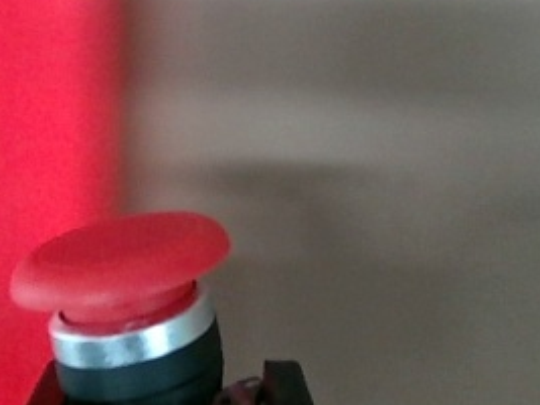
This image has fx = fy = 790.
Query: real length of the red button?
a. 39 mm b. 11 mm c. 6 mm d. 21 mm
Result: a
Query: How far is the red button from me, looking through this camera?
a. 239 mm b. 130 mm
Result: b
